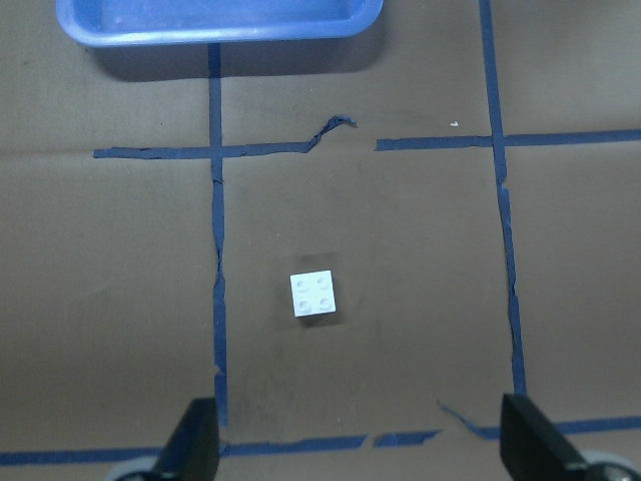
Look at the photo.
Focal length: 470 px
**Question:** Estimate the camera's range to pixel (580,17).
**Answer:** ~41.2 cm.

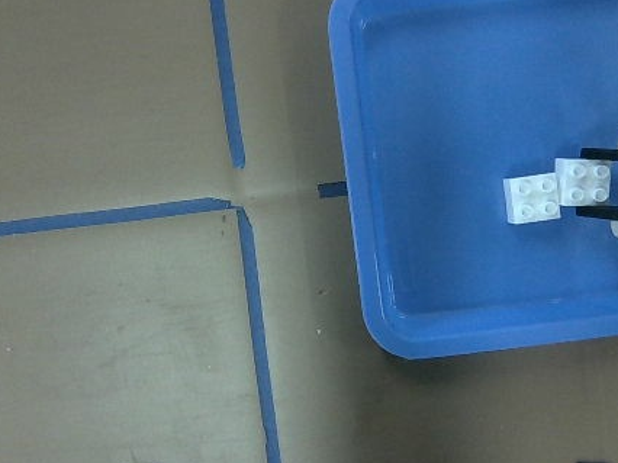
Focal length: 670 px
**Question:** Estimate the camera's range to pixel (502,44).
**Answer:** ~47.6 cm.

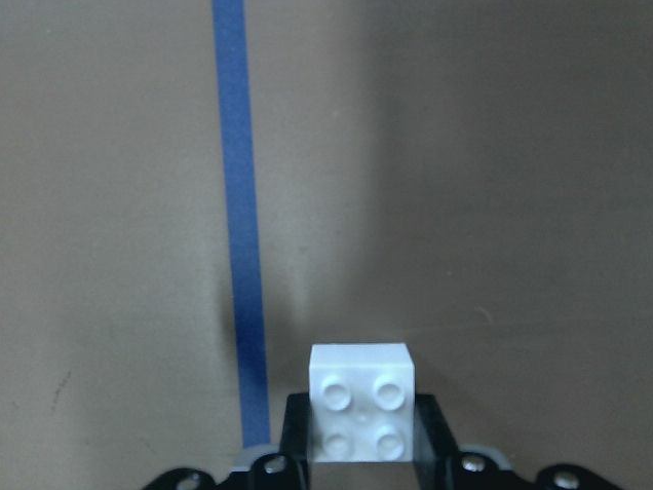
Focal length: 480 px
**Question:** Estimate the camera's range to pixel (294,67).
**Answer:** ~15.4 cm.

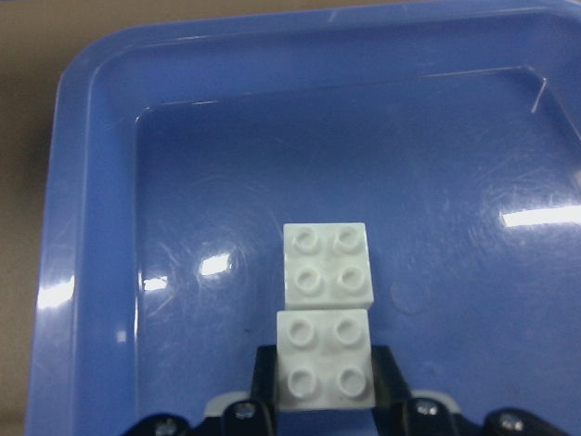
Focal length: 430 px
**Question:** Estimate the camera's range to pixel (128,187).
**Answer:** ~19.6 cm.

